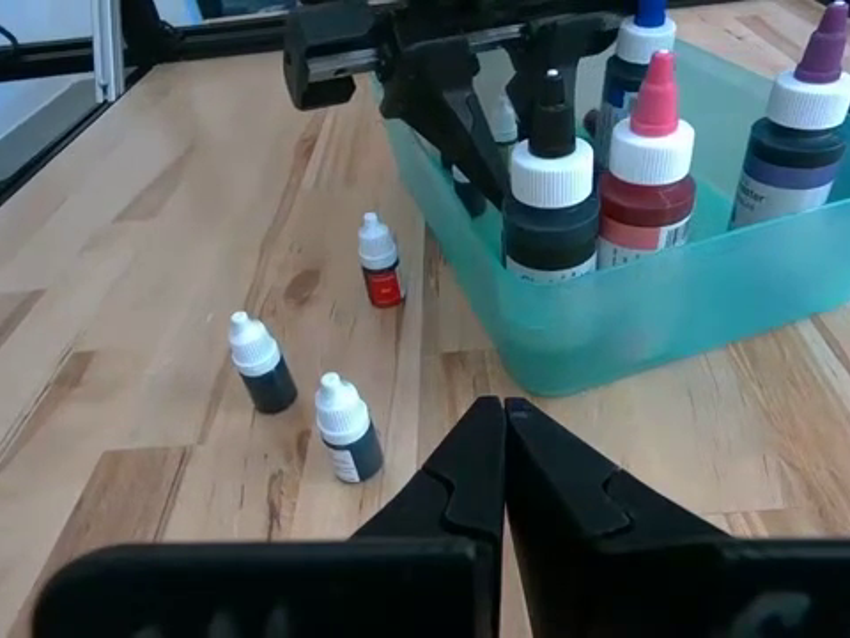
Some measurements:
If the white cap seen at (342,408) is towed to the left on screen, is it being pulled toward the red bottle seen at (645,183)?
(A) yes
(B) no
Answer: B
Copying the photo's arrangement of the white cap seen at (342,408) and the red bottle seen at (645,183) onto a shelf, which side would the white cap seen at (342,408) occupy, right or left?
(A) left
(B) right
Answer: A
